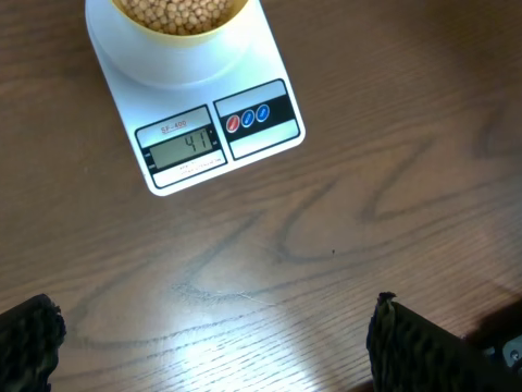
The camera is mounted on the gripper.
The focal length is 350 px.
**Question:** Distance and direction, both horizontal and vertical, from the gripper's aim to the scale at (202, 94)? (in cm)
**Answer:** 1.4 cm left / 1.7 cm up

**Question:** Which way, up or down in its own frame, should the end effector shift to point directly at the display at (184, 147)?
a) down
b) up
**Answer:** a)

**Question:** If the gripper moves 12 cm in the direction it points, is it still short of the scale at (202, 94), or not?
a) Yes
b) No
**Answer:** a)

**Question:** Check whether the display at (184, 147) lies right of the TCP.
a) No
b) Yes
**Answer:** a)

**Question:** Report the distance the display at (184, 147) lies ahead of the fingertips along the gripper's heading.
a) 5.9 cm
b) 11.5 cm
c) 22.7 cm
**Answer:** c)

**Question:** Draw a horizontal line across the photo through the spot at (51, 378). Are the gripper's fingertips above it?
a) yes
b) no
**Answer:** a)

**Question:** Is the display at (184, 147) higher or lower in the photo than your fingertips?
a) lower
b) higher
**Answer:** b)

